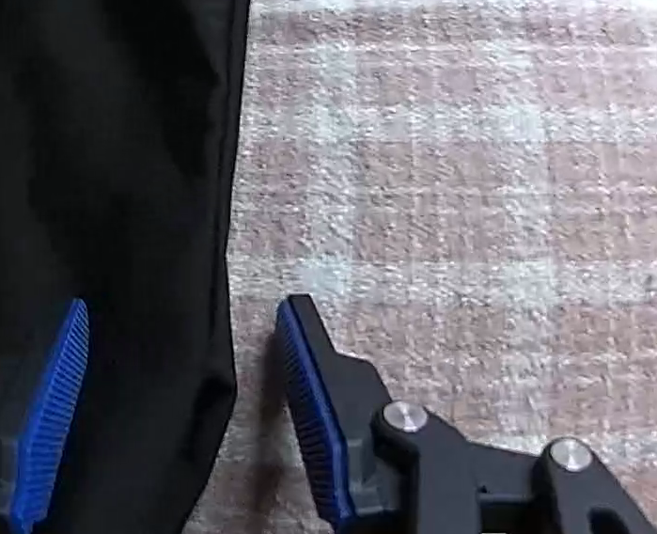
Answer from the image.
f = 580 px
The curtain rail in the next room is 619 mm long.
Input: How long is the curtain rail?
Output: 619 mm
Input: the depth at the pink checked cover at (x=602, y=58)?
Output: That's 12.9 centimeters.
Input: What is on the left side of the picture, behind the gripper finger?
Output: Black fabric
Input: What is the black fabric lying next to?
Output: The black fabric is next to a pink and white checked cloth.
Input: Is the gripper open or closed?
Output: The gripper is open.
